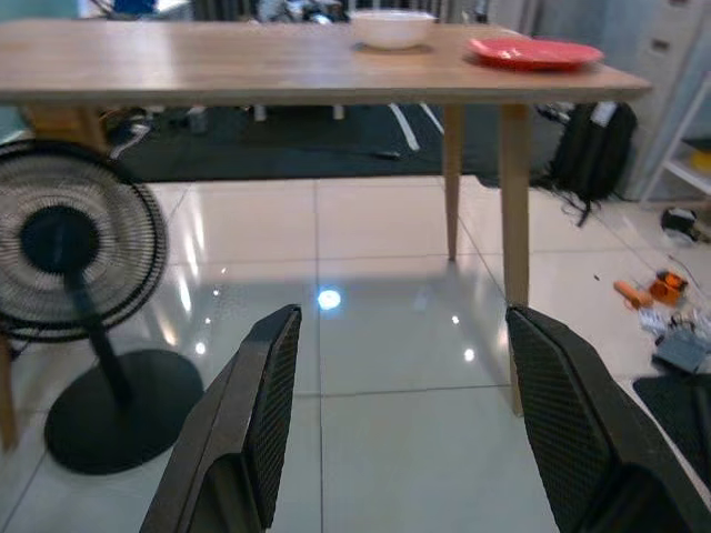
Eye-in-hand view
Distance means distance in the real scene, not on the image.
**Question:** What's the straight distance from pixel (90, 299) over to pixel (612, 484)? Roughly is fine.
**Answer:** 79 centimetres

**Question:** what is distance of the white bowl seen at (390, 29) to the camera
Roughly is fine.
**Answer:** 74 centimetres

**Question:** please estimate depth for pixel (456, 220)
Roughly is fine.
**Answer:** 133 centimetres

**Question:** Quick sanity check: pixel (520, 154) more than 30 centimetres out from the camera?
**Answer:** Yes

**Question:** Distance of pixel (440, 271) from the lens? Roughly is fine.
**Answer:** 136 centimetres

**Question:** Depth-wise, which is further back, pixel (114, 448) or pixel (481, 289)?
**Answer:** Pixel (481, 289)

